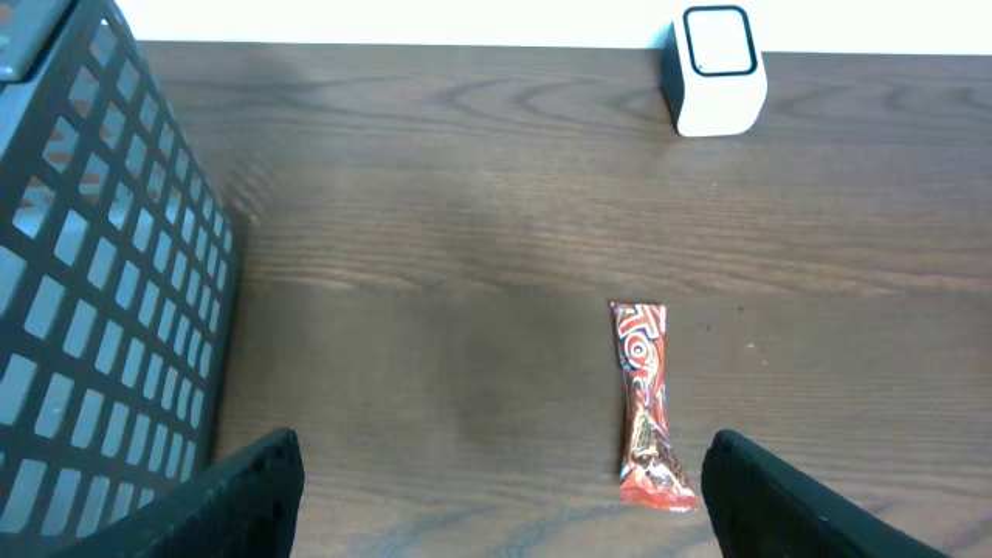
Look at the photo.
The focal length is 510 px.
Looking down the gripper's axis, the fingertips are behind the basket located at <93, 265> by 156 millimeters.
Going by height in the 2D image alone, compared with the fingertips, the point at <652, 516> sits lower.
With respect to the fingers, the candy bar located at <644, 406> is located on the right.
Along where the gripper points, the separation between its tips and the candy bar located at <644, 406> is 231 millimeters.
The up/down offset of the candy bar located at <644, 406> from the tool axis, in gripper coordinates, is 183 millimeters down.
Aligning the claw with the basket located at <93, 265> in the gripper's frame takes 204 millimeters left and 31 millimeters down.
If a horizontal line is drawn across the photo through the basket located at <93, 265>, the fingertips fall below it.
